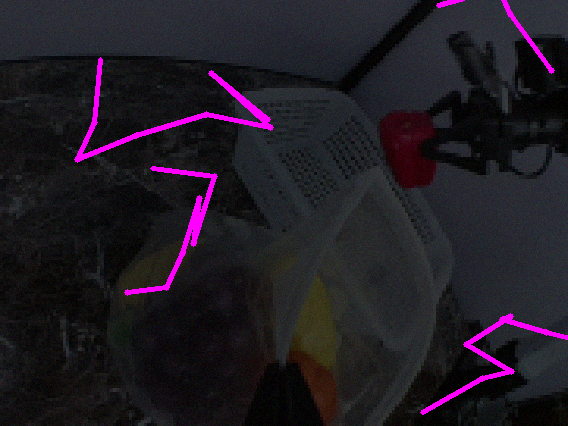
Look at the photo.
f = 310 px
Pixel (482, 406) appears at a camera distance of 44cm.
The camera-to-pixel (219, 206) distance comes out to 38cm.
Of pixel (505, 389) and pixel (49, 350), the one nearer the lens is pixel (49, 350).
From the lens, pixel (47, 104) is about 30cm away.
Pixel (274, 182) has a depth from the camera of 35cm.
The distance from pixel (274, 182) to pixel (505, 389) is 51cm.
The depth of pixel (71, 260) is 25cm.
